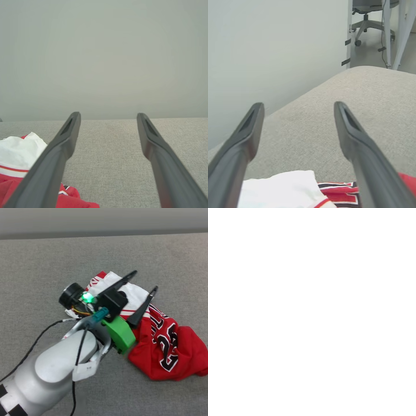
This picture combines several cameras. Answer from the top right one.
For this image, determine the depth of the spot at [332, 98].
Close to 17.9 inches.
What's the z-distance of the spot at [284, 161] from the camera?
Estimated at 11.2 inches.
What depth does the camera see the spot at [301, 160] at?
11.3 inches or so.
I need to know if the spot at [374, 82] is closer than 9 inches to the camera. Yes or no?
No.
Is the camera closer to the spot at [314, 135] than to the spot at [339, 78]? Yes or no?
Yes.
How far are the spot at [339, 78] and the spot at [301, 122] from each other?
Somewhere around 10.2 inches.
